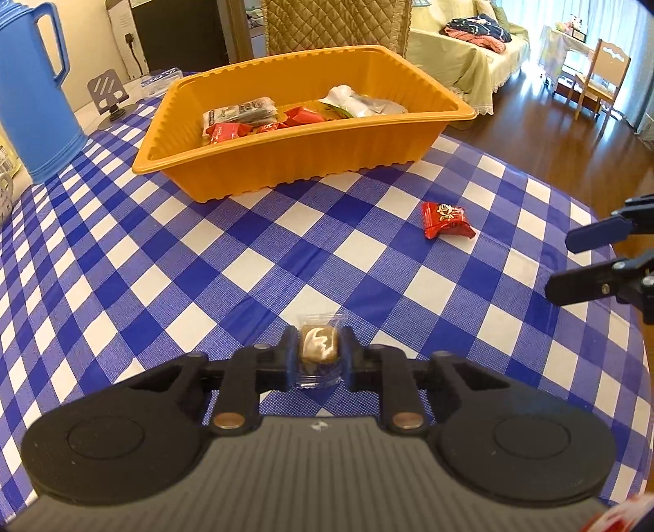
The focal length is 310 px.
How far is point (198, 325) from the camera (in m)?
0.184
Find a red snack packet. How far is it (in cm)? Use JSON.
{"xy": [448, 220], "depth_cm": 20.3}
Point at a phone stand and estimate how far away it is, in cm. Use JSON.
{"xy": [108, 94], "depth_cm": 37.6}
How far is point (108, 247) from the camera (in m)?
0.231
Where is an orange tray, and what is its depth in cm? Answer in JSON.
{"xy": [254, 163], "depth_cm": 22.1}
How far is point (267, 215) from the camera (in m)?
0.237
